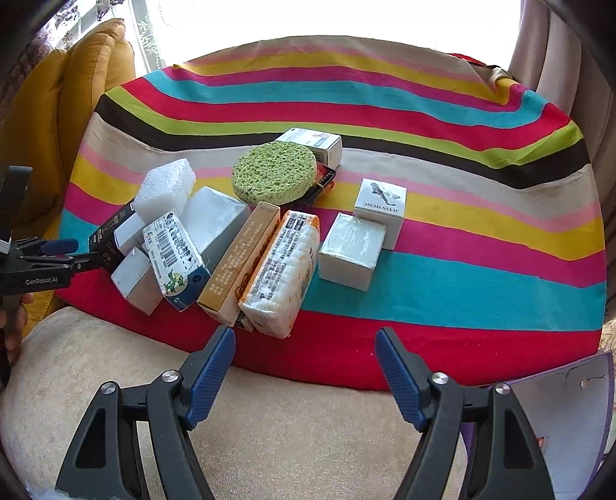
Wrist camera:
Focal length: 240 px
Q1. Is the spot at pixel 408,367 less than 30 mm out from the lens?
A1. No.

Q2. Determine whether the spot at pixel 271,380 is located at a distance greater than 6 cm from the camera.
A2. Yes.

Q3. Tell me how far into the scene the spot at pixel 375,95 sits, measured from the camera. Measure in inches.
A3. 13.6 in.

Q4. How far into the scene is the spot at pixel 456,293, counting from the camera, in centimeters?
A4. 16.9 cm.

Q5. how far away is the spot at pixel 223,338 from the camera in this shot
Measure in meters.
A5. 0.097 m.

